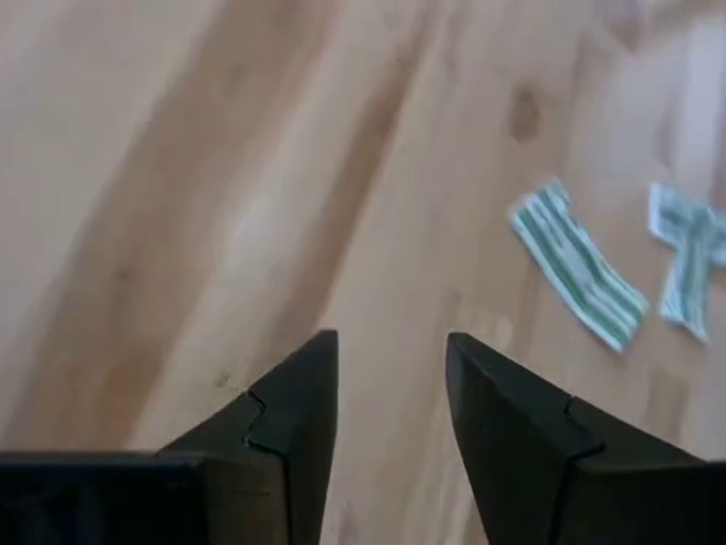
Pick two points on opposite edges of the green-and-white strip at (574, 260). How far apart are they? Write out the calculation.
Physical size ≈ 9.5 cm
Edges: (528, 196), (631, 337)
Size in the image = √((631 - 528)² + (337 - 196)²) = 175 px
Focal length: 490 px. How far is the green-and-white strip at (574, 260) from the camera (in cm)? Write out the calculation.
Distance from the camera = focal length · physical size / size in the image = 490 · 9.5 / 175 = 26.6 cm
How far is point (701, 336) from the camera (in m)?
0.28
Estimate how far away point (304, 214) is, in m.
0.19
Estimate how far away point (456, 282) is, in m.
0.22
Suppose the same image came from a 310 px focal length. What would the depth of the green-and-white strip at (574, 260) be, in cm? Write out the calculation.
Distance from the camera = focal length · physical size / size in the image = 310 · 9.5 / 175 = 16.8 cm
